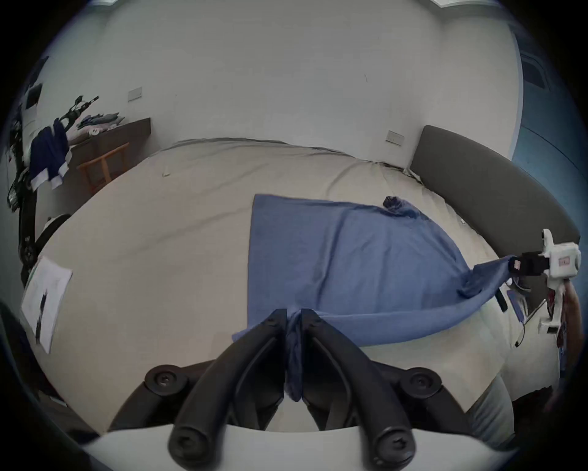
How far off is the surface at (233, 212) from whoever took this picture? No need to be exact. Spell it out. forty-two centimetres
In this picture, how far from the camera is the surface at (235, 228)? No need to be exact. Spell it out. thirty-seven centimetres
Which is nearer to the camera, would you say: the surface at (313, 367) or the surface at (397, 260)? the surface at (313, 367)
